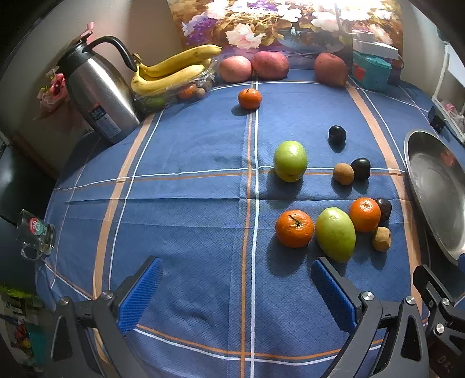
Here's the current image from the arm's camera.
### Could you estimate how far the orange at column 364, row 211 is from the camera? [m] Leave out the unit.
0.142

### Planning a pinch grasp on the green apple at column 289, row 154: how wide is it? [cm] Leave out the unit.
3.7

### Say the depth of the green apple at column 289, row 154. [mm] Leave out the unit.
178

